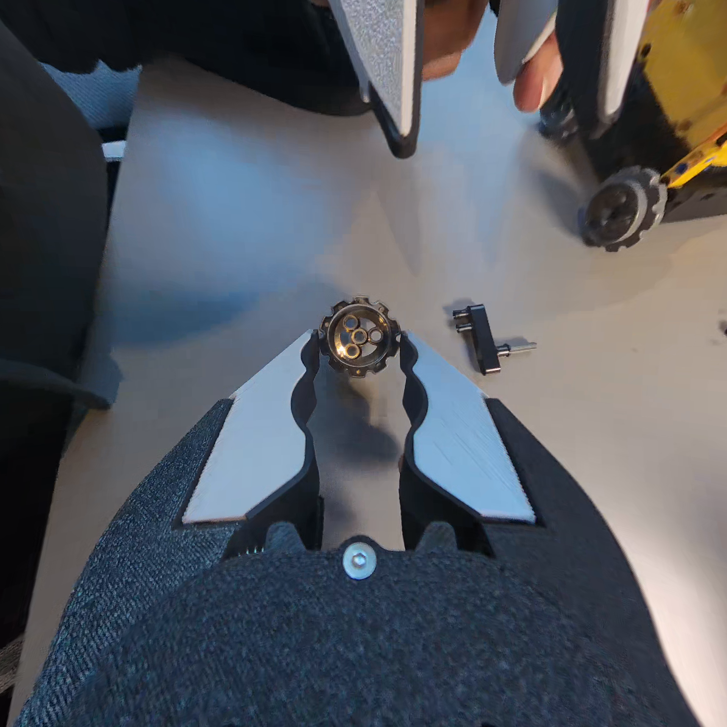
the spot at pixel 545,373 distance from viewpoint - 16 cm.
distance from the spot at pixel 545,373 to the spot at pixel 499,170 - 13 cm.
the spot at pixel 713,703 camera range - 13 cm.
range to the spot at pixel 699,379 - 16 cm.
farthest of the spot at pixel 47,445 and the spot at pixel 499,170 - The spot at pixel 499,170.
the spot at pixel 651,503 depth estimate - 15 cm.
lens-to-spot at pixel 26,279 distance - 14 cm.
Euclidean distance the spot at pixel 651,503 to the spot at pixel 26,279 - 32 cm.
